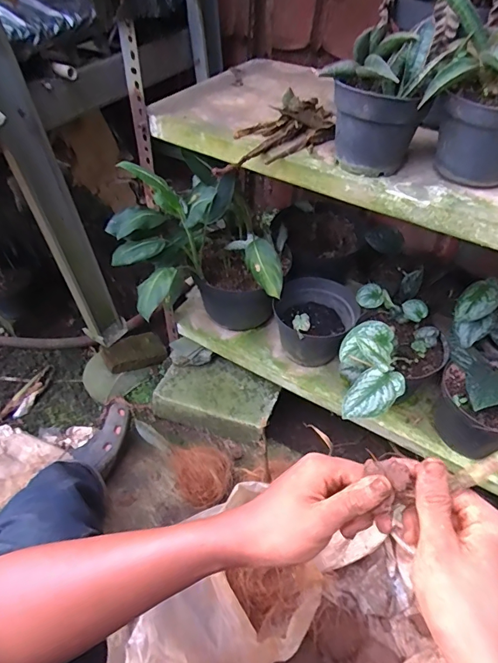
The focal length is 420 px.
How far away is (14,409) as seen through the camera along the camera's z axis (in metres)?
1.061

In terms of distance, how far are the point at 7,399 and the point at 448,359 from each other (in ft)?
3.418

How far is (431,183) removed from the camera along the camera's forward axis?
539 millimetres

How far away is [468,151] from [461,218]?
0.076m

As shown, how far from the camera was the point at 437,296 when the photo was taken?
3.047ft

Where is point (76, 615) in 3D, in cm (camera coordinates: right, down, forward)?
(-13.3, 21.9, 32.6)

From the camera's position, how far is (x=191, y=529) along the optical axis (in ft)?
1.150

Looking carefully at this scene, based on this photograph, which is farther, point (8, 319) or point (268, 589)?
point (8, 319)

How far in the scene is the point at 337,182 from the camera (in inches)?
21.83

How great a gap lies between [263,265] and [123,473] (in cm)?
49.7

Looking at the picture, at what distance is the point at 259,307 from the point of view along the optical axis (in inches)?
34.97

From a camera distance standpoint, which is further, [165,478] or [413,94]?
[165,478]

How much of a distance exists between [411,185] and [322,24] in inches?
23.14

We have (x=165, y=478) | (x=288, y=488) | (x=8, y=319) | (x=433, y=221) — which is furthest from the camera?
(x=8, y=319)

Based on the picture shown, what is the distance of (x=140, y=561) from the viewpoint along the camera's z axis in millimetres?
341

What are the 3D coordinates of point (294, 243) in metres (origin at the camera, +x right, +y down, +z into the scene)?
(0.106, -0.207, 0.995)

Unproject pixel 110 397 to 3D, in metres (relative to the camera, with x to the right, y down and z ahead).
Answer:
(-0.339, 0.161, 1.036)

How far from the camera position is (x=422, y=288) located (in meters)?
0.925

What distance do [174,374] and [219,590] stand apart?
0.518 m

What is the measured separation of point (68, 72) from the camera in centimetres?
73.3

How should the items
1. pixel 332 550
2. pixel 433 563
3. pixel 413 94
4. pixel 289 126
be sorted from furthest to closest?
pixel 332 550 > pixel 289 126 > pixel 413 94 > pixel 433 563

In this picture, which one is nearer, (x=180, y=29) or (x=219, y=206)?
(x=219, y=206)

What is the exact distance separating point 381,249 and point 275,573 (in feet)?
2.109
